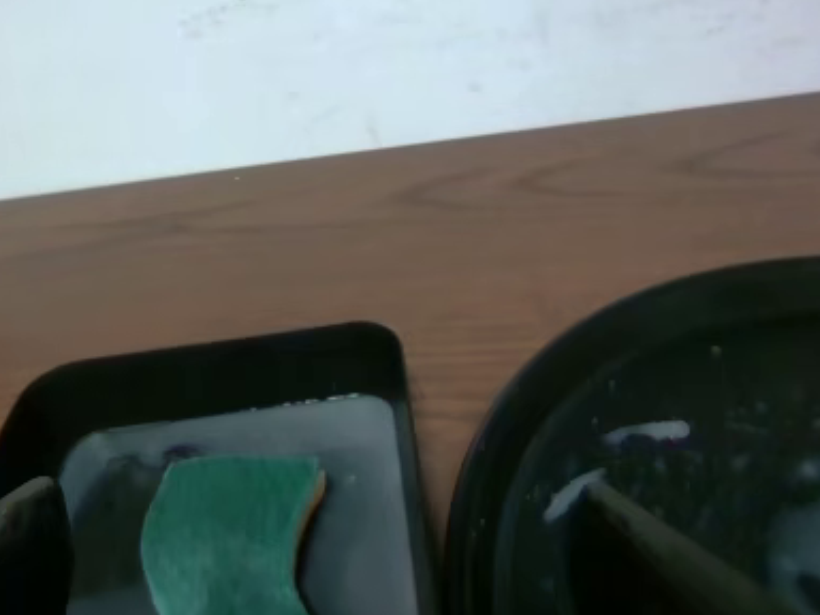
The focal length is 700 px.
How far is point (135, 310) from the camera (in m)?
0.47
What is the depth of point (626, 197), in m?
0.46
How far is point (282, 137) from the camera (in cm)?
61.2
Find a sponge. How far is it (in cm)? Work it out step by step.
Location: (235, 549)
Edges: (142, 555), (300, 555)
Size in pixels = 300 − 142 = 158 px
Real size ≈ 6.0 cm
Depth = focal length × real size ÷ size in pixels = 700 × 6.0 ÷ 158 = 26.6 cm
